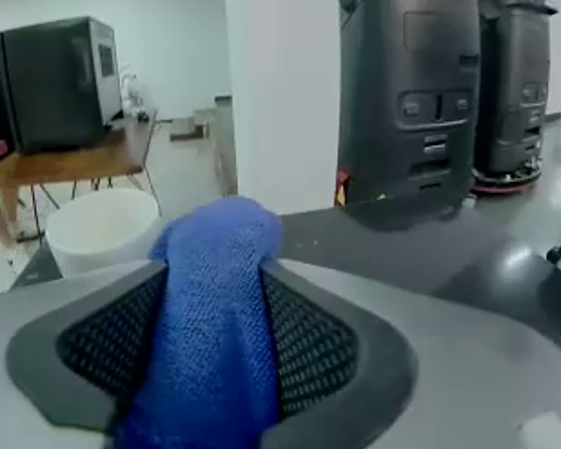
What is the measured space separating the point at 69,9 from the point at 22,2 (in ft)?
2.707

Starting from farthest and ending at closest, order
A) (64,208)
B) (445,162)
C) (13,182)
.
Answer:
(445,162), (13,182), (64,208)

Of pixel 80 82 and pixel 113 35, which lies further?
pixel 113 35

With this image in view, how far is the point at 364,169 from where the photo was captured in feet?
3.296

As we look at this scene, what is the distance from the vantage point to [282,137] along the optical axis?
2.077ft

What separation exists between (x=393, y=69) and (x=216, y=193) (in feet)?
5.422

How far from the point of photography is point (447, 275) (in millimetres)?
254

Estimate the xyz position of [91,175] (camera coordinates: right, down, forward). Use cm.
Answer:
(-56.5, -11.6, 70.1)

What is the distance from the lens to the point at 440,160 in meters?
1.008

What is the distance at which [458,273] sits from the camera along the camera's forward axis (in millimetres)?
254

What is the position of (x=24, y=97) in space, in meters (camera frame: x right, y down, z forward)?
(-0.906, -0.386, 0.634)

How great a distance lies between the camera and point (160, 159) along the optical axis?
2.669 metres

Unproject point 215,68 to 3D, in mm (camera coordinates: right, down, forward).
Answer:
(-942, -2330, 3588)

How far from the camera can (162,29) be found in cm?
295.5

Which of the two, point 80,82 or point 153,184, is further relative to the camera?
point 153,184

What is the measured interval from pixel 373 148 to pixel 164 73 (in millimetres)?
3655

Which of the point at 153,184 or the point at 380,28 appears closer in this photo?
the point at 380,28

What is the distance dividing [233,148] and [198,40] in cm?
241.8

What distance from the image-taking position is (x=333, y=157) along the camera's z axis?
709 mm

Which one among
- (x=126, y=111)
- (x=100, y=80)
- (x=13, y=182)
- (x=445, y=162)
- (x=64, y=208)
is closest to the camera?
(x=64, y=208)

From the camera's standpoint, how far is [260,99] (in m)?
0.565

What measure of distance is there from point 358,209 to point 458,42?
35.92 inches

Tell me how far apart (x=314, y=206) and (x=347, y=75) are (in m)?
0.516
